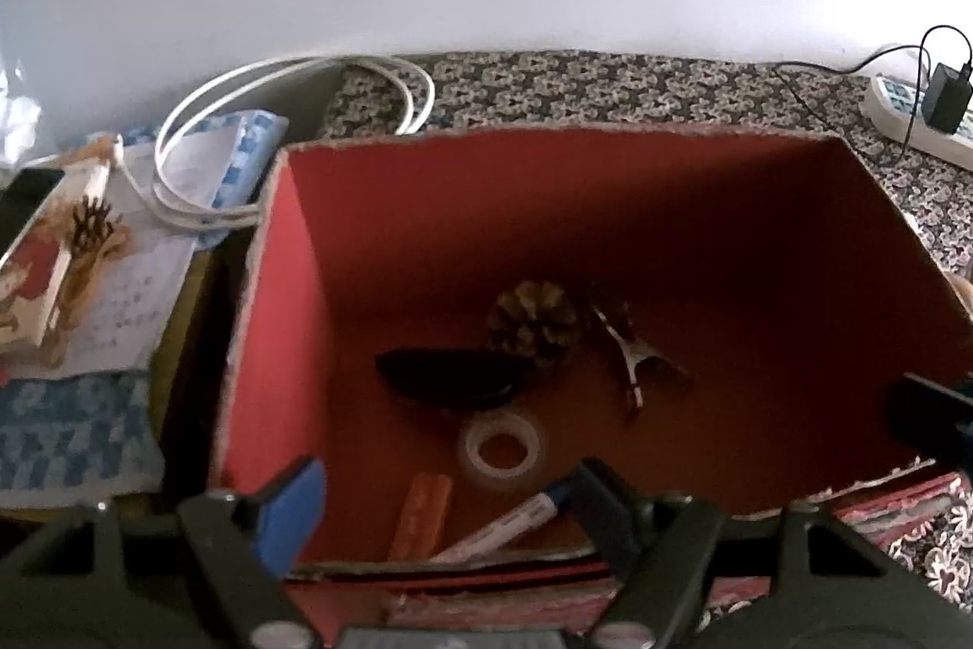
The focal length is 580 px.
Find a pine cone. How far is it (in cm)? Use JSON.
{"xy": [535, 319], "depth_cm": 28.5}
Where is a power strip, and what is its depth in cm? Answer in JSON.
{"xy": [887, 104], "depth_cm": 44.2}
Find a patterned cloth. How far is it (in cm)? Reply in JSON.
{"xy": [691, 90], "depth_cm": 49.6}
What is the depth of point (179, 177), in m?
0.455
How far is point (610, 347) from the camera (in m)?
0.309
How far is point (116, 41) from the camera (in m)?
0.496
